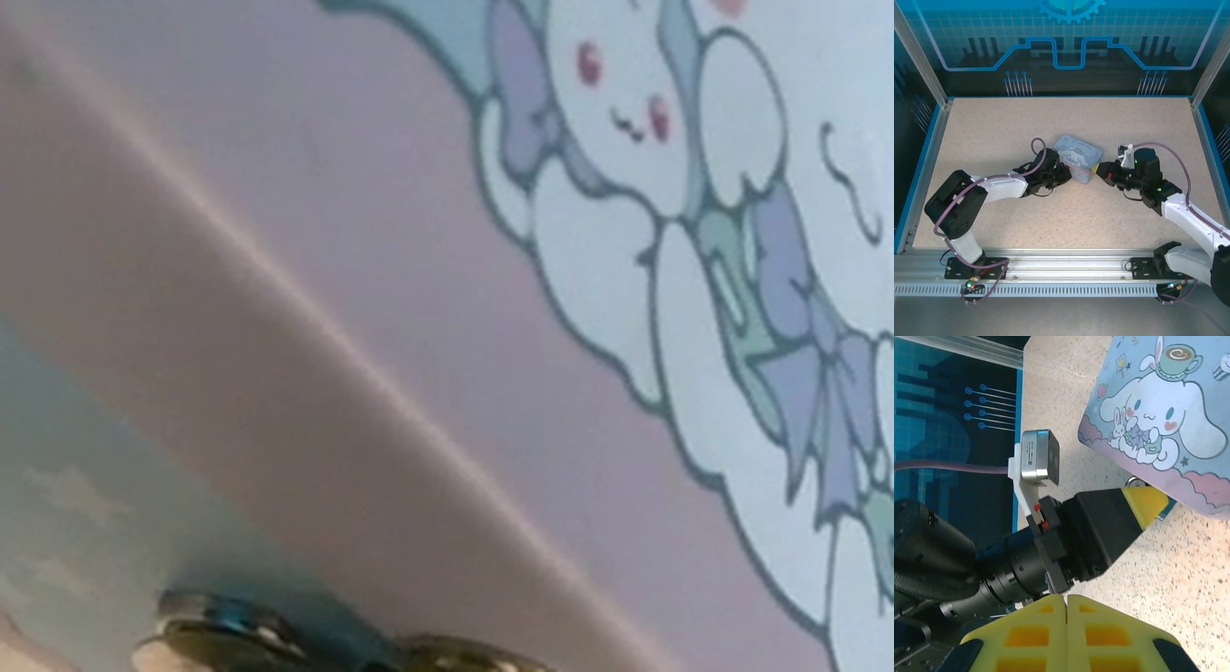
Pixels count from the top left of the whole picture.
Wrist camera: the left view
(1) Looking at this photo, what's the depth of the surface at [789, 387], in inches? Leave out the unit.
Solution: 3.1
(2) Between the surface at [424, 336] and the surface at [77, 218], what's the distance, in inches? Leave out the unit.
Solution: 0.6
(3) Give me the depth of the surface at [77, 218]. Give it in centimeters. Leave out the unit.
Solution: 4.3
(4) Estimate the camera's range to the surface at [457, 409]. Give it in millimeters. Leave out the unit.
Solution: 52
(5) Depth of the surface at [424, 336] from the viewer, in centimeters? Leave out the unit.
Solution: 5.0
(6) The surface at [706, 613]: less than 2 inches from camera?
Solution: No.
